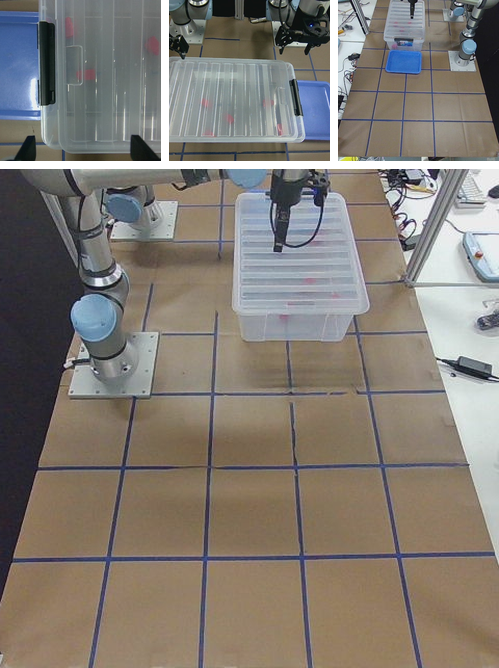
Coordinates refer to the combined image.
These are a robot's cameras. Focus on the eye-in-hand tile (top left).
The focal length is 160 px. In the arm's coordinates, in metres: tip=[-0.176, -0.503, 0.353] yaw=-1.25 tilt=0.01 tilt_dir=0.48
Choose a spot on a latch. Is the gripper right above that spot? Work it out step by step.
Latch: pixel (46, 64)
Where the gripper would land: (76, 88)
Gap right in the picture ≈ -0.067 m
Gap up in the picture ≈ 0.078 m
Picture right, in the arm's axes = (cos(yaw), sin(yaw)) = (cos(-1.25), sin(-1.25)) = (0.315, -0.949)
Picture up, in the arm's axes = (-sin(yaw), cos(yaw)) = (0.949, 0.315)
Move = gap right × picture right + gap up × picture up = -0.067 × (0.315, -0.949) + 0.078 × (0.949, 0.315) = (0.053, 0.088) m
New position = tip + move = (-0.176, -0.503) + (0.053, 0.088) = (-0.123, -0.415) m
Length of the move = √(0.053² + 0.088²) = 0.103 m
Lined up (within 0.02 m)? 0.103 ≥ 0.02, so no
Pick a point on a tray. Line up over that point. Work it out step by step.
Tray: pixel (1, 64)
Where the gripper would land: (76, 88)
Gap right in the picture ≈ -0.242 m
Gap up in the picture ≈ 0.083 m
Picture right, in the arm's axes = (cos(yaw), sin(yaw)) = (cos(-1.25), sin(-1.25)) = (0.315, -0.949)
Picture up, in the arm's axes = (-sin(yaw), cos(yaw)) = (0.949, 0.315)
Move = gap right × picture right + gap up × picture up = -0.242 × (0.315, -0.949) + 0.083 × (0.949, 0.315) = (0.003, 0.256) m
New position = tip + move = (-0.176, -0.503) + (0.003, 0.256) = (-0.173, -0.247) m
Length of the move = √(0.003² + 0.256²) = 0.256 m
Lined up before the move (within 0.02 m)? 0.256 ≥ 0.02, so no
